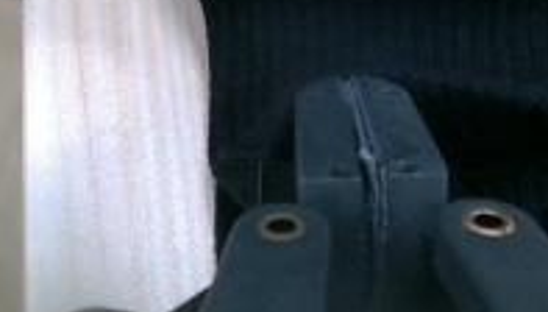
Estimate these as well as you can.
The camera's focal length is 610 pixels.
What is the depth separation between the point at (488, 9) and the point at (29, 45), the farther of the two? Answer: Approximately 4.4 cm.
How far is the point at (29, 45) located from the point at (488, 9)? Answer: Approximately 10.5 cm.
which of the point at (357, 182) and the point at (235, 176) does the camera see from farther away Answer: The point at (235, 176).
I need to know: is the point at (429, 48) over 20 cm from the camera? Write 1 for yes and 0 for no. Answer: 0
Estimate how far from the lens the point at (137, 199) is. Answer: Approximately 12.8 cm.
